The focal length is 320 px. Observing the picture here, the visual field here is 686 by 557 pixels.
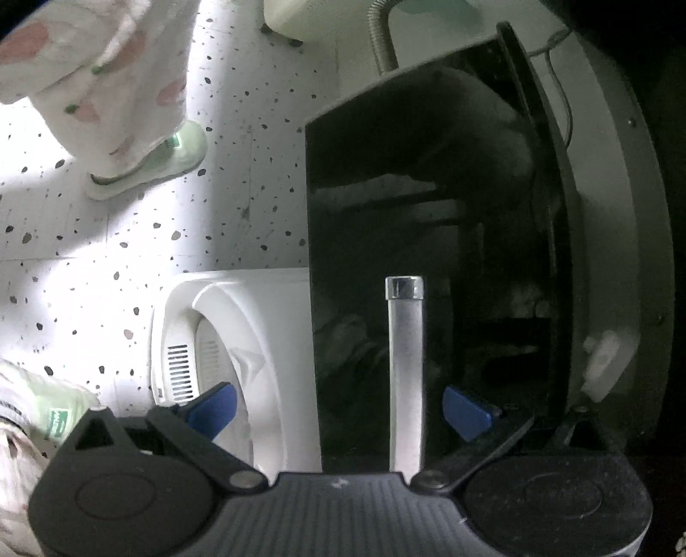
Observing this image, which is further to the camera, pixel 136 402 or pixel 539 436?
pixel 136 402

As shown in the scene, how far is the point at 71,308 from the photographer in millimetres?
367

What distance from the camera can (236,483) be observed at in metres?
0.056

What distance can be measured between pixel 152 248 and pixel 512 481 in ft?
1.856

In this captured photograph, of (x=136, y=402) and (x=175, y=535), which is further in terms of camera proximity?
(x=136, y=402)

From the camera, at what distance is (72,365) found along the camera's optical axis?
36.6cm

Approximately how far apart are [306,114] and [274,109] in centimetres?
10.2

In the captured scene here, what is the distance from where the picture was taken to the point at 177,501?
0.046 meters

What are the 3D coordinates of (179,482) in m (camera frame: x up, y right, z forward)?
(-0.035, -0.033, 0.051)

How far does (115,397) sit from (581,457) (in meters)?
0.579

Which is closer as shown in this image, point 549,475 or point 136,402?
point 549,475

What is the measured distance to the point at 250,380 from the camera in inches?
11.68

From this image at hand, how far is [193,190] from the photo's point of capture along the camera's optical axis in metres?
0.515

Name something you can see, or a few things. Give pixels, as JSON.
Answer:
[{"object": "brushed silver bar handle", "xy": [405, 369]}]

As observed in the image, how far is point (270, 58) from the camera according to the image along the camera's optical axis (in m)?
0.615

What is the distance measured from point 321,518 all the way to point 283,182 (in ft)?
2.360

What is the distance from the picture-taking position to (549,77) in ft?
1.277

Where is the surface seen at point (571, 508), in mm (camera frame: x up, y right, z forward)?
(-39, 44, 40)
